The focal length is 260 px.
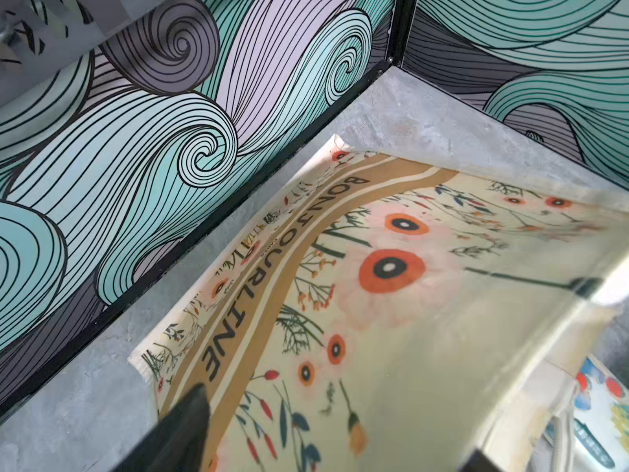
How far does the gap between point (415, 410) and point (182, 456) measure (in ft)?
0.231

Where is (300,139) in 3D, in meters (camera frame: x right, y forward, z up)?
(-0.029, 0.538, 0.181)

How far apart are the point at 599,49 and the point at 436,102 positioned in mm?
219

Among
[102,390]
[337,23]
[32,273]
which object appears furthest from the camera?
[337,23]

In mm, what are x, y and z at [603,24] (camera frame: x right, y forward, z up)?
(408, 398, 280)

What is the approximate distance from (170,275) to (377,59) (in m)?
0.603

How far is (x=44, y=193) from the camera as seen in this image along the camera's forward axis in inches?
11.06

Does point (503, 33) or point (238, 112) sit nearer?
point (238, 112)

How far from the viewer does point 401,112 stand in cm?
53.1

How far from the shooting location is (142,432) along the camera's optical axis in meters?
0.343

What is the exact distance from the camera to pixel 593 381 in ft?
0.968

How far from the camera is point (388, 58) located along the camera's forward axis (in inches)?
24.39

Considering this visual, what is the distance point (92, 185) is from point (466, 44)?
0.661m

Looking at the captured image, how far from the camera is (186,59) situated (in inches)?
12.41

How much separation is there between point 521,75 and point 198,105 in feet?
1.832

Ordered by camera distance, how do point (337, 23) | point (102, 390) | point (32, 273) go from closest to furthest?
point (32, 273) → point (102, 390) → point (337, 23)

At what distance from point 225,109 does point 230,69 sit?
1.99 inches

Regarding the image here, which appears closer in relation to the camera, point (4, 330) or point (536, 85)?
point (4, 330)

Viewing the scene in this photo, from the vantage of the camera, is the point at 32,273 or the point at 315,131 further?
the point at 315,131

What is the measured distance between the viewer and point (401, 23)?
1.843 ft

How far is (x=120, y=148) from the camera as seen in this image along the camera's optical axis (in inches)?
12.40

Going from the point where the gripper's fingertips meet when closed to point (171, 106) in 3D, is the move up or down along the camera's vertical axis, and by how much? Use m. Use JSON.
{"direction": "up", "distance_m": 0.207}

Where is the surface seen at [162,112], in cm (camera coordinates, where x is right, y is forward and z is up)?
(-19.2, 32.9, 14.6)

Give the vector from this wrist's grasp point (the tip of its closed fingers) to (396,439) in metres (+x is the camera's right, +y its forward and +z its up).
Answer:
(0.025, -0.025, 0.002)

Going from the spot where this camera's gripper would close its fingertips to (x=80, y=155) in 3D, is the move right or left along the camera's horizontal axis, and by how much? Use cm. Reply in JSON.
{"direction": "left", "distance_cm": 26.1}

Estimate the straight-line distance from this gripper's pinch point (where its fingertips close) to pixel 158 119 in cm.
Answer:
36.0

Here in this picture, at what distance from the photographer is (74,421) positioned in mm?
351
